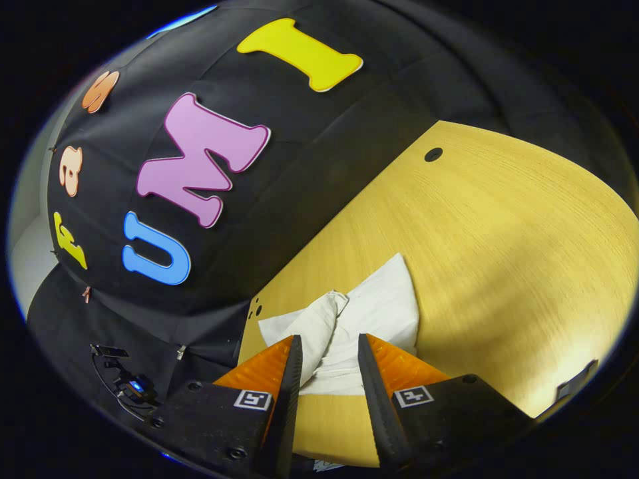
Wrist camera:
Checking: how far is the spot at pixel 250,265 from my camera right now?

73.1cm

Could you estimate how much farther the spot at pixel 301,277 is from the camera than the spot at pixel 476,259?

40.7cm

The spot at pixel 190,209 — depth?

53.6cm

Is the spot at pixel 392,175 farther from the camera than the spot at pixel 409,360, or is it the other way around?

the spot at pixel 392,175

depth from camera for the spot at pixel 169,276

69.0cm

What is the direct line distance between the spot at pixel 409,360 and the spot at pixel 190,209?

63.6cm

